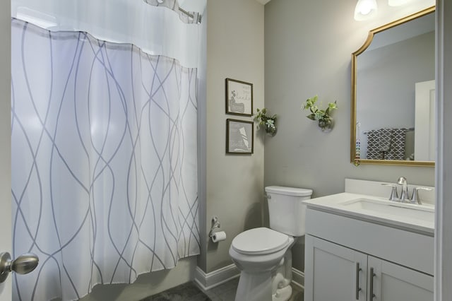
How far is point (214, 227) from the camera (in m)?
1.872
